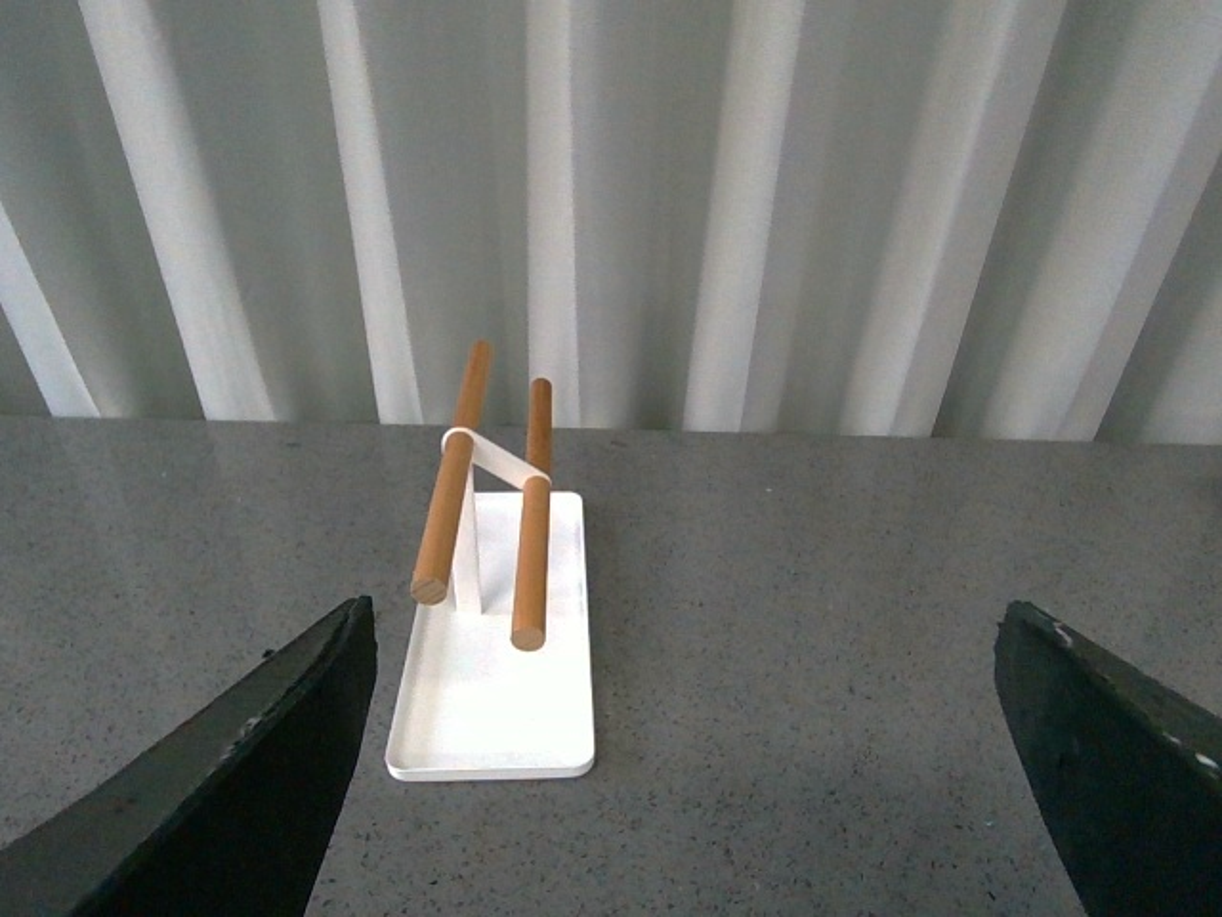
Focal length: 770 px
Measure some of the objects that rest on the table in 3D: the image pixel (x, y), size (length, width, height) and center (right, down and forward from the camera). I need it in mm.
1. white wooden rack stand: [497, 681], [257, 109, 137], [-66, 43, 456] mm

